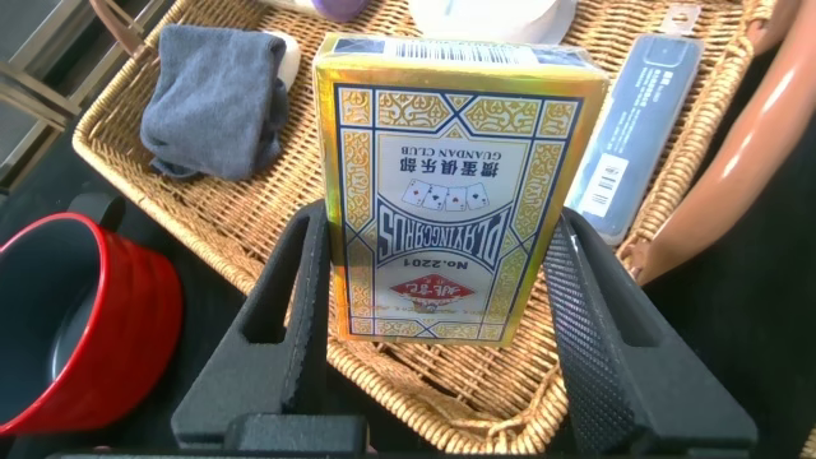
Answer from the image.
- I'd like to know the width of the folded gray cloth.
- 101 millimetres
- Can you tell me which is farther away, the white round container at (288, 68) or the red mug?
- the white round container
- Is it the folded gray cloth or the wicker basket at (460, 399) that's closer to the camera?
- the wicker basket
